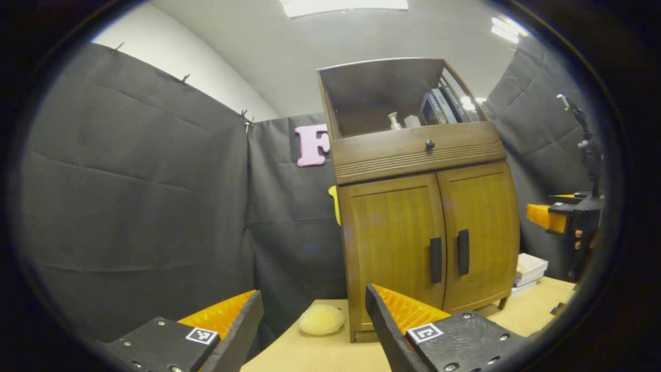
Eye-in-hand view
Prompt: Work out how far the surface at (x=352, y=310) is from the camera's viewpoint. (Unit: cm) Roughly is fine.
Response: 34 cm

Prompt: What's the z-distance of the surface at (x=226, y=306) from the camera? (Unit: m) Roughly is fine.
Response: 0.09 m

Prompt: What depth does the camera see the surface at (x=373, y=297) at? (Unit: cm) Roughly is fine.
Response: 11 cm

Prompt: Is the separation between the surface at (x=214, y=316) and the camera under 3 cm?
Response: no

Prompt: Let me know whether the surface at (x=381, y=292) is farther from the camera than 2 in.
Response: yes

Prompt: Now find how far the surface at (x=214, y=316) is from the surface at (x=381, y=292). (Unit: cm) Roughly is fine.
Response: 11 cm

